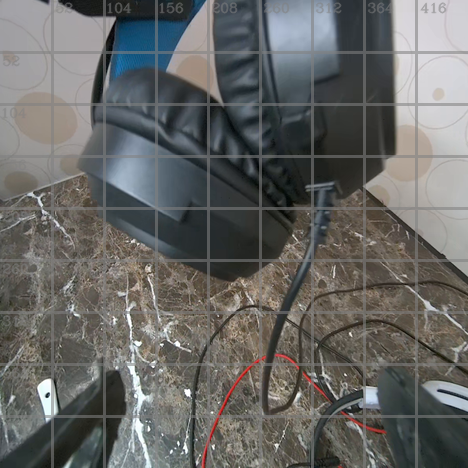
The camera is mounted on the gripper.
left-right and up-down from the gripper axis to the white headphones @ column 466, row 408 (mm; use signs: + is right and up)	[225, -191]
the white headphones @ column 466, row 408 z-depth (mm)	274
